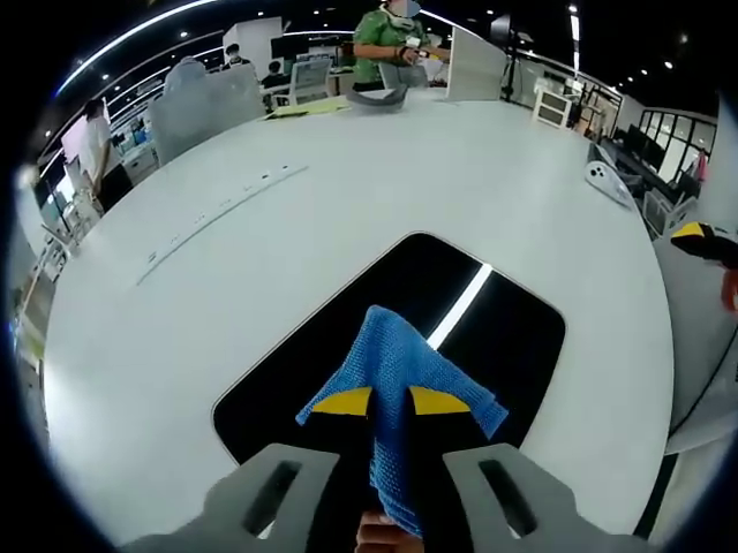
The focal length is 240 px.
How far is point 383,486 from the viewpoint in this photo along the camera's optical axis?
0.259ft

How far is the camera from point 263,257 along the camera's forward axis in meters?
0.207

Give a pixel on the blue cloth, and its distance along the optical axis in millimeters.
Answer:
(398,375), 118 millimeters

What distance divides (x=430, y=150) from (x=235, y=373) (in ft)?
1.344

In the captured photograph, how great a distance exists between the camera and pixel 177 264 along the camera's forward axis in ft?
0.667

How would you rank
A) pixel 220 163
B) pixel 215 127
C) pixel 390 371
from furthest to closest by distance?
pixel 215 127 → pixel 220 163 → pixel 390 371

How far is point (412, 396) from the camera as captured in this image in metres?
0.102

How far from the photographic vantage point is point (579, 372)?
0.135m

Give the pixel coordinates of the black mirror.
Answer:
[507, 334]

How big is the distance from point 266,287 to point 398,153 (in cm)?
29.3

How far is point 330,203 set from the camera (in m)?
0.258

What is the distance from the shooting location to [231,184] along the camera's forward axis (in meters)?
0.306

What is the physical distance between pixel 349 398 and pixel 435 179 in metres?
0.284

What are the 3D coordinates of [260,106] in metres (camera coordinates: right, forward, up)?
(-0.486, 0.688, 0.697)

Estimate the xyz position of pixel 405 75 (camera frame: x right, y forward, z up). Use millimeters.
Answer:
(141, 1106, 1286)

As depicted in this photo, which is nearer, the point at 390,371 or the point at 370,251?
the point at 390,371

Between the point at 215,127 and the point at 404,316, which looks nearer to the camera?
the point at 404,316

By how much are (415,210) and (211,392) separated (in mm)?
250

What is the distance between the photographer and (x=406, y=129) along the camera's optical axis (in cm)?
44.6
